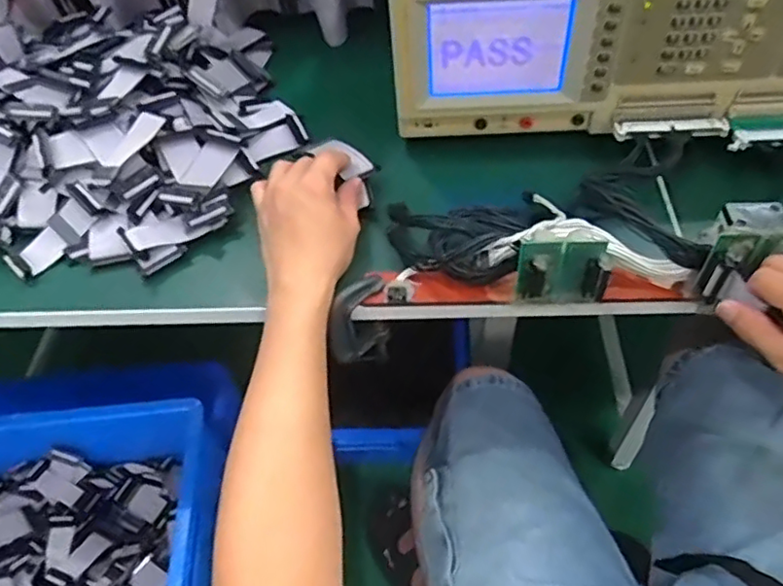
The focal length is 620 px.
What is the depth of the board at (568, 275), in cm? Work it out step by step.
Edge pixels: (517, 271), (610, 271)
True size ≈ 7.0 cm
Size in the image = 610 - 517 = 93 px
Distance = focal length * true size / size in the image = 620 * 7.0 / 93 = 46.7 cm
